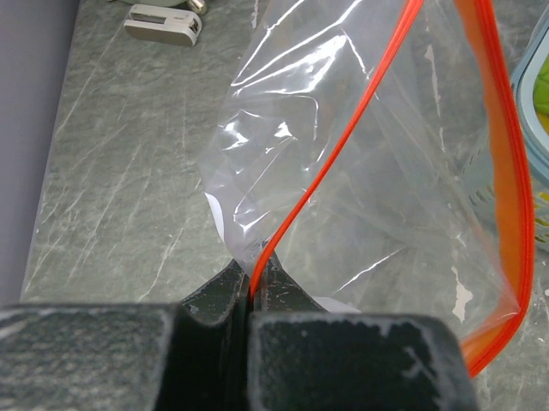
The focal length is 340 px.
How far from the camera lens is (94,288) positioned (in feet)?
1.305

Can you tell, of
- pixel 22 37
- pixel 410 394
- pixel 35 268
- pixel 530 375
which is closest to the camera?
pixel 410 394

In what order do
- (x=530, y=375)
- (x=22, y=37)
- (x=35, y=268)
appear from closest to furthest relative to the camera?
(x=530, y=375) → (x=35, y=268) → (x=22, y=37)

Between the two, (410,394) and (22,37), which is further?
(22,37)

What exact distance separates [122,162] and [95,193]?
0.052m

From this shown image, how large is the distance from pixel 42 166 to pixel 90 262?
0.599 ft

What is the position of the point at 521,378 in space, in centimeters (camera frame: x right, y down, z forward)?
(23.3, 16.2, 31.3)

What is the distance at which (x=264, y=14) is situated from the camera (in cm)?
45.5

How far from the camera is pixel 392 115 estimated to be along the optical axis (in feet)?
1.276

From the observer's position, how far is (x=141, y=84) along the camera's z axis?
0.460 metres

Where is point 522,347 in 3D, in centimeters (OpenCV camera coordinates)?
(23.9, 13.4, 31.9)

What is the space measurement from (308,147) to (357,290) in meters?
0.172

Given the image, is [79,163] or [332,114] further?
[79,163]

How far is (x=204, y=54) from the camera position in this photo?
17.97 inches

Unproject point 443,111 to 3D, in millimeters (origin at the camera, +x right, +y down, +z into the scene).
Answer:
(200, -113, 391)

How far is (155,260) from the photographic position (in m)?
0.394

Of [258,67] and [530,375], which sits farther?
[258,67]

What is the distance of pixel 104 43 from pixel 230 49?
19.5 centimetres

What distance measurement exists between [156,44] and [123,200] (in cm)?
23.0

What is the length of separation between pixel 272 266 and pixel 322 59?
0.376 meters

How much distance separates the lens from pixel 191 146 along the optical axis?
1.393ft

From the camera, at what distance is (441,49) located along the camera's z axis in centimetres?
41.0

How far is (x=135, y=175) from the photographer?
42.6 centimetres
